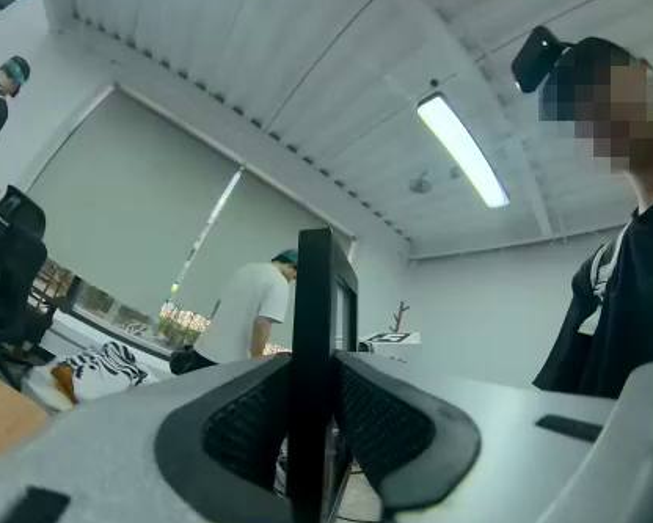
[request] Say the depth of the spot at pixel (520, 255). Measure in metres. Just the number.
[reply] 2.48
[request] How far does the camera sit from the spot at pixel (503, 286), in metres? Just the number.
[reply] 2.55
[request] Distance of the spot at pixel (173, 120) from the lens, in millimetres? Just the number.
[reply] 1846
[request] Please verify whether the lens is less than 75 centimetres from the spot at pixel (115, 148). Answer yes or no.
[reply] no
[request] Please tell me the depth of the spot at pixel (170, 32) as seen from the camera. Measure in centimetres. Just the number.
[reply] 123
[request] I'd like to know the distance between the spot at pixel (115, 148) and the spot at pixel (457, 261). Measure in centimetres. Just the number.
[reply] 424
